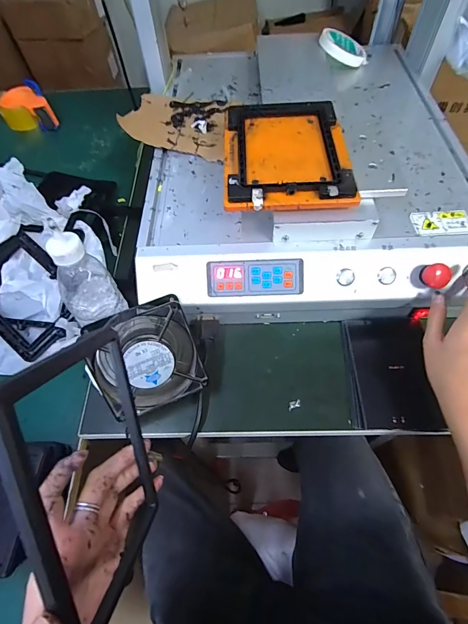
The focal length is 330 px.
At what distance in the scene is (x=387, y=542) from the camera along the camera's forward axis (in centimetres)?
45.9

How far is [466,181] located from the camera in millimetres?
450

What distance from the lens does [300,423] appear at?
0.411m

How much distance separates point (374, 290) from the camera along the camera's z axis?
405mm

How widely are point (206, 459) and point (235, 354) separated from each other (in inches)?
28.98

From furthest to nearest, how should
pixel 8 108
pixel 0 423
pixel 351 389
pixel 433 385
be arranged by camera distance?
pixel 8 108, pixel 351 389, pixel 433 385, pixel 0 423

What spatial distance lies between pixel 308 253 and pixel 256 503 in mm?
908

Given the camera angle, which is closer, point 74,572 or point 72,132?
point 74,572

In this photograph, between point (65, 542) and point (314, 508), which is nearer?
point (65, 542)

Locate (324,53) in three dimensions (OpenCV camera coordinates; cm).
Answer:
(15.9, -45.7, 58.9)

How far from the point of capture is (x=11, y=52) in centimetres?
173.2

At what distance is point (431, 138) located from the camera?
19.71 inches

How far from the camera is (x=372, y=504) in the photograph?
501mm

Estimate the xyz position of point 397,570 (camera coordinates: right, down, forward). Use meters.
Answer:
(0.211, 0.333, 0.430)

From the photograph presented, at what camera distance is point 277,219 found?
0.387 metres

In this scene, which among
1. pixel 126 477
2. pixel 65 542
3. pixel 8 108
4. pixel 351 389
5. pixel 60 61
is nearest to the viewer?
pixel 65 542

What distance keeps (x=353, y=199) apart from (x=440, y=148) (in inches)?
9.14

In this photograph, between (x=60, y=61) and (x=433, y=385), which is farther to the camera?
(x=60, y=61)

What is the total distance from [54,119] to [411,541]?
106.9 cm

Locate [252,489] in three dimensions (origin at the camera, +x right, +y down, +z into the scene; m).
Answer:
(0.057, 0.559, 1.048)

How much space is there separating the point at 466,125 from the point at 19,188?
159.8cm

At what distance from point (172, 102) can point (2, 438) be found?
1.919 feet

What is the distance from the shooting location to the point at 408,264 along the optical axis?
399 millimetres
